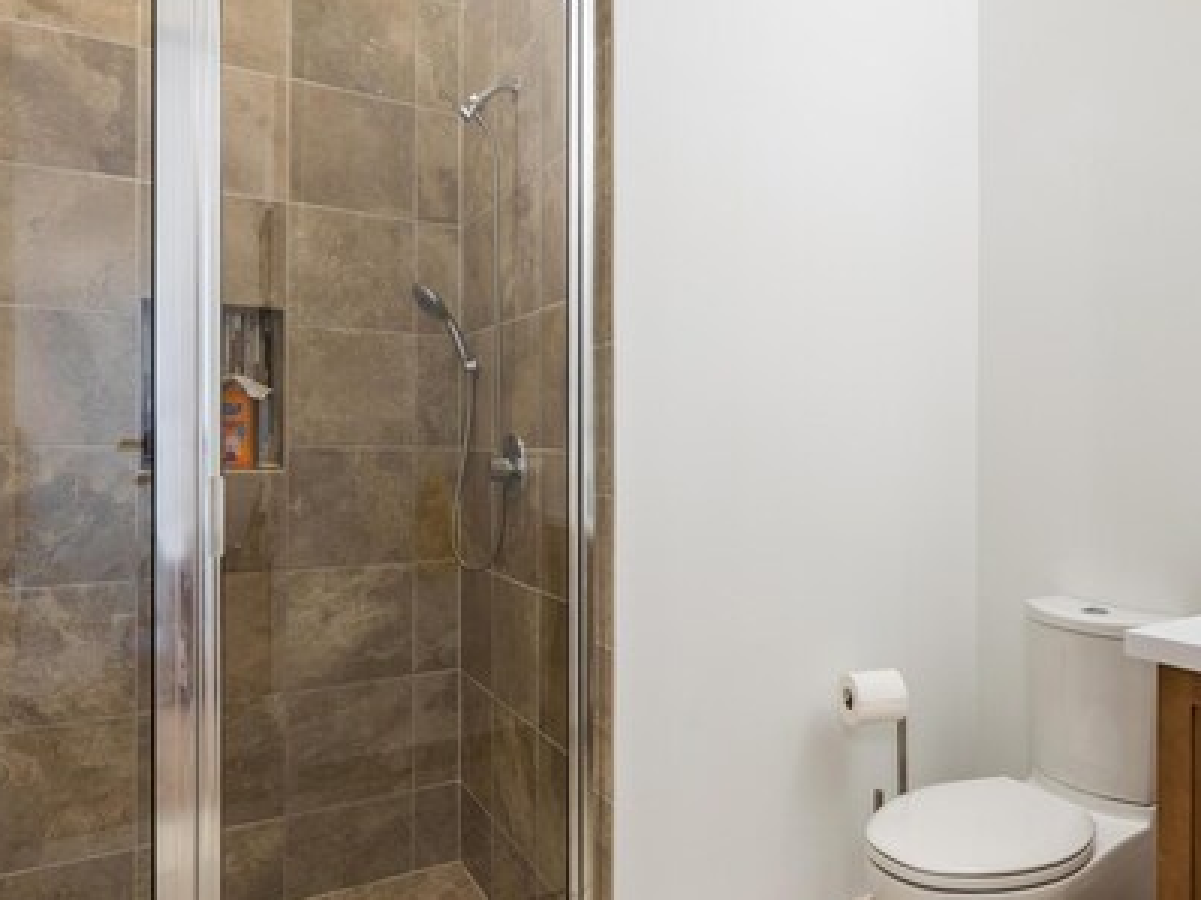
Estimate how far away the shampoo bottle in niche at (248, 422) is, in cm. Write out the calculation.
Endpoints: (245, 376), (244, 470)
Actual span ≈ 15.0 cm
Span in pixels = √((245 − 244)² + (470 − 376)²) = 94 px
Focal length ≈ 920 px
Distance from the camera = focal length × actual span ÷ span in pixels = 920 × 15.0 ÷ 94 = 146.8 cm
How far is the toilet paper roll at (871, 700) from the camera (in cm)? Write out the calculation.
Endpoints: (840, 696), (910, 696)
Actual span ≈ 14.5 cm
Span in pixels = 910 − 840 = 70 px
Distance from the camera = focal length × actual span ÷ span in pixels = 920 × 14.5 ÷ 70 = 190.6 cm
